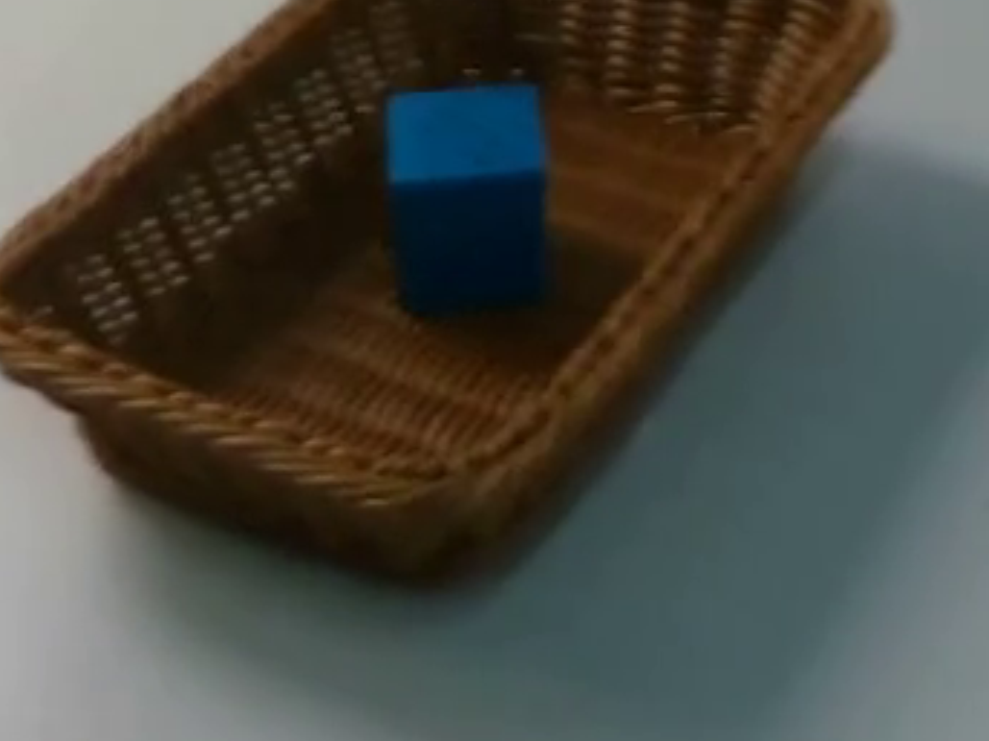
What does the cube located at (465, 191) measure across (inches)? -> I'd estimate 2.0 inches.
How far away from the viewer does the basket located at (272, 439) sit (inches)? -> It's roughly 18.3 inches from the lens.
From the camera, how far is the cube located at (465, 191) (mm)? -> The cube located at (465, 191) sits about 547 millimeters away.
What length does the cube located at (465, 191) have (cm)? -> Around 7.2 centimeters, longest side.
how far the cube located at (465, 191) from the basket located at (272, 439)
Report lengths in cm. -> It comes to 12.9 centimeters.
